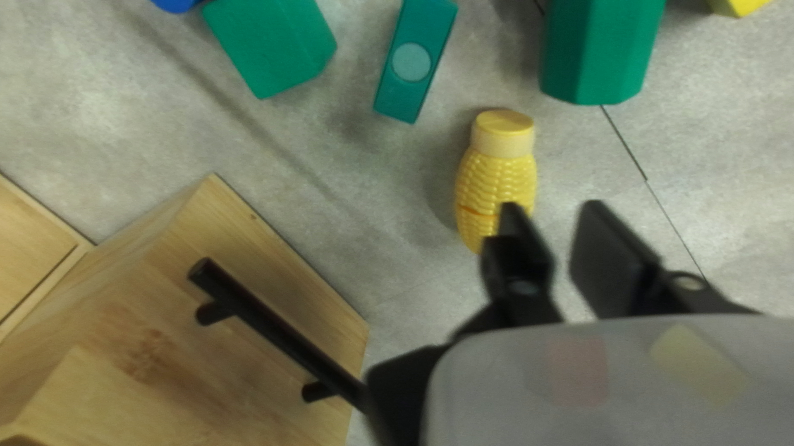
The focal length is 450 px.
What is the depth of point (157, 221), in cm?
24.7
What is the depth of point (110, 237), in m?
0.306
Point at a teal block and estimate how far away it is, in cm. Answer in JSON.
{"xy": [599, 30], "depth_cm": 14.9}
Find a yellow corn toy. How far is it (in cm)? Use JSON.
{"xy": [497, 172], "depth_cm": 19.7}
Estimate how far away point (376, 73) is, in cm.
20.8
